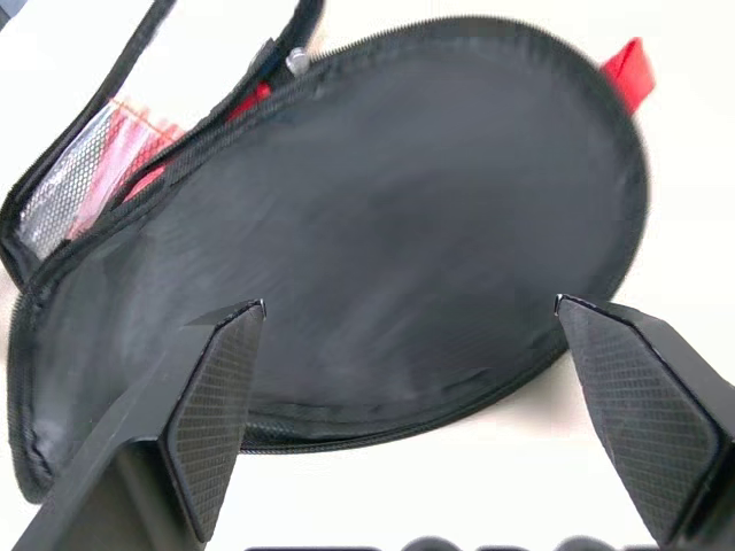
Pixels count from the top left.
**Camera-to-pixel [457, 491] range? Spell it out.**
thirteen centimetres

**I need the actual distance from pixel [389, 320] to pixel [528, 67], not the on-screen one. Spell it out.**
eleven centimetres

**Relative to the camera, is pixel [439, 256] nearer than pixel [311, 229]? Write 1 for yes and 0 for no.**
1

